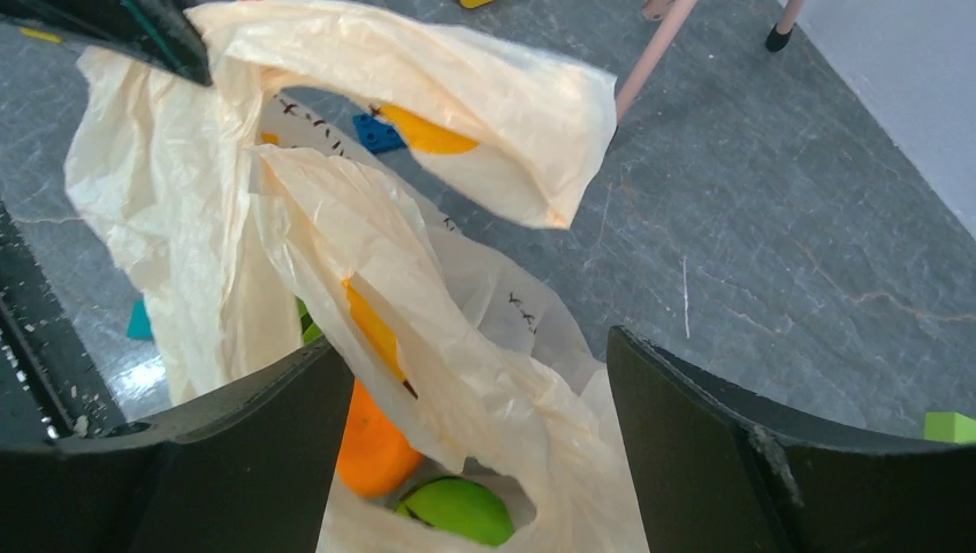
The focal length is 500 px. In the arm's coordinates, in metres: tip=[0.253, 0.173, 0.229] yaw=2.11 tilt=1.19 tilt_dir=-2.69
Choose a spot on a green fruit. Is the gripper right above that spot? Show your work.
Green fruit: at (460, 508)
Where the gripper would land: (423, 391)
Gap right in the image ≈ 0.021 m
Gap up in the image ≈ -0.072 m
Image right, in the arm's axes = (cos(yaw), sin(yaw)) = (cos(2.11), sin(2.11)) = (-0.513, 0.858)
Image up, in the arm's axes = (-sin(yaw), cos(yaw)) = (-0.858, -0.513)
Move = gap right × image right + gap up × image up = 0.021 × (-0.513, 0.858) + (-0.072) × (-0.858, -0.513) = (0.051, 0.055) m
New position = tip + move = (0.253, 0.173) + (0.051, 0.055) = (0.304, 0.228) m
Distance to move = √(0.051² + 0.055²) = 0.075 m
Lined up (within 0.02 m)? 0.075 ≥ 0.02, so no
